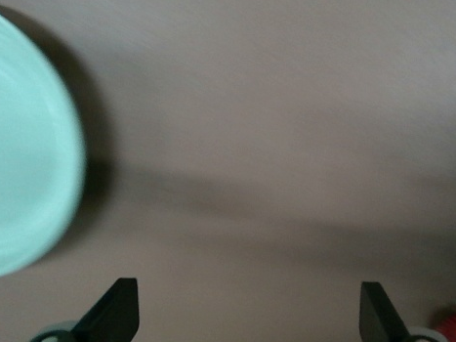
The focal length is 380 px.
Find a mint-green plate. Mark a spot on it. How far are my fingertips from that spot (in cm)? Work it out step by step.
Where the fingertips would meet: at (249, 302), depth ~ 16.4 cm
Mint-green plate: at (21, 164), depth ~ 26.8 cm
Ahead = object depth - fingertip depth = 26.8 - 16.4 = 10.4 cm
Right of the fingertips ~ -16.9 cm
Down from the fingertips ~ -5.9 cm
Distance = sqrt(ahead**2 + right**2 + down**2) = sqrt(10.4**2 + (-16.9)**2 + (-5.9)**2) = 20.7 cm
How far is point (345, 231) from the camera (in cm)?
28.0
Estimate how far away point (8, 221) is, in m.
0.28
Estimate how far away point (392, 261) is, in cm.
28.5
